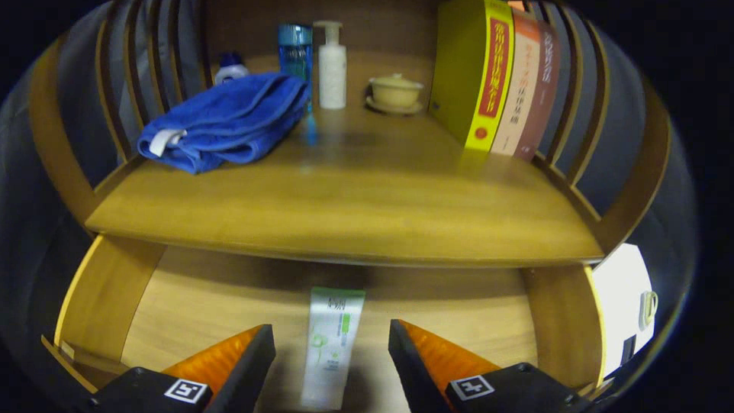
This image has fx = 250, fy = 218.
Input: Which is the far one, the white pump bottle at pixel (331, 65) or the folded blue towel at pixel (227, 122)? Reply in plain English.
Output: It's the white pump bottle.
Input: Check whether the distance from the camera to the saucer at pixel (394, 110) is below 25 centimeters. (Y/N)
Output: N
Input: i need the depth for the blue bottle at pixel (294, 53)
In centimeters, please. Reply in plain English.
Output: Somewhere near 29.3 centimeters.
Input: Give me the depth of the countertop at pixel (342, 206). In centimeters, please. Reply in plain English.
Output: I'd say 17.9 centimeters.
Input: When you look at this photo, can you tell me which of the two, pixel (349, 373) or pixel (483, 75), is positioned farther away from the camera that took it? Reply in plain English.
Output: Pixel (483, 75), it's more distant.
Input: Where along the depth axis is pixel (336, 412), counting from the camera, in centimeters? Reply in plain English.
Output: Its depth is about 14.4 centimeters.
